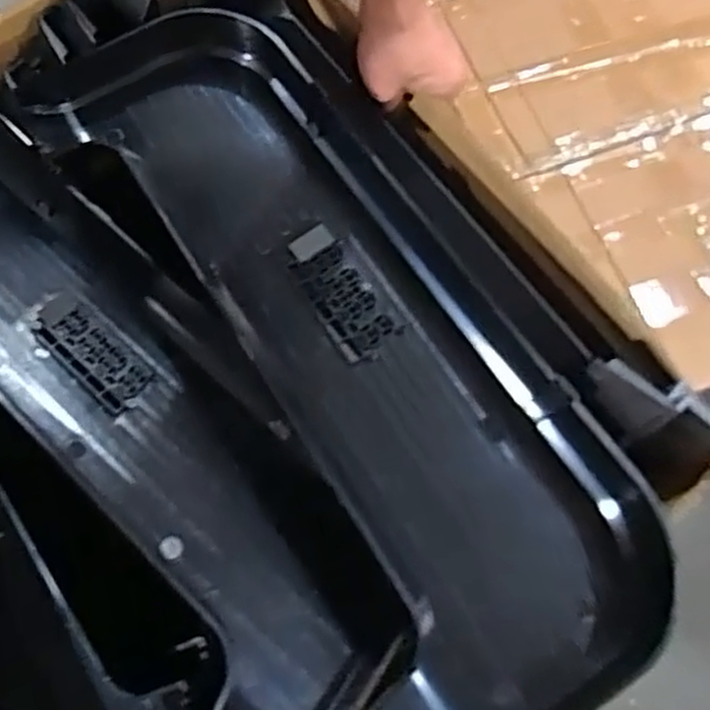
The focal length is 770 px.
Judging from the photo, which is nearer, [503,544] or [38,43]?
[503,544]

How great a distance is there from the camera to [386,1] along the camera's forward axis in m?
0.47

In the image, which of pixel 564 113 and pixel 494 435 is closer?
pixel 494 435

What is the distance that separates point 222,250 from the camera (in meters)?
0.51

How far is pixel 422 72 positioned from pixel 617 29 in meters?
0.53

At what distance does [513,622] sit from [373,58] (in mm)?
362

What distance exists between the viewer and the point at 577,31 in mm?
942

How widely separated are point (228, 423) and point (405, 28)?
0.29 meters

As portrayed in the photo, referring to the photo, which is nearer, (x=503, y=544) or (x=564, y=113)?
(x=503, y=544)

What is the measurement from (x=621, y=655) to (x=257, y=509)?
20.8 cm

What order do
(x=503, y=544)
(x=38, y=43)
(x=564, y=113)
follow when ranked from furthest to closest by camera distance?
(x=564, y=113) → (x=38, y=43) → (x=503, y=544)

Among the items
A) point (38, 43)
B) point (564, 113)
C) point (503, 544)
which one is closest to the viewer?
point (503, 544)

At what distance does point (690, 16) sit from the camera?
0.96 metres

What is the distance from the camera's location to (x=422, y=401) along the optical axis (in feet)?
1.65

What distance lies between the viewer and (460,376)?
0.51 m

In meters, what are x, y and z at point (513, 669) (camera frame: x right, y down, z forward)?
(0.077, 0.161, 0.470)

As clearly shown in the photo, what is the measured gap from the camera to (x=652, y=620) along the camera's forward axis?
1.540ft

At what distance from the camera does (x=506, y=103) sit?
89.1cm

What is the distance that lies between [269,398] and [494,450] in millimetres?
143

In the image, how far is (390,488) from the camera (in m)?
0.49

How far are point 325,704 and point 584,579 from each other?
158mm

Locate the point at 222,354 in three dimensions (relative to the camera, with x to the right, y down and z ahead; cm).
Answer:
(-9.4, -0.2, 53.1)

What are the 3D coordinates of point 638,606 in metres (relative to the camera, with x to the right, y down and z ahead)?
(0.143, 0.126, 0.474)
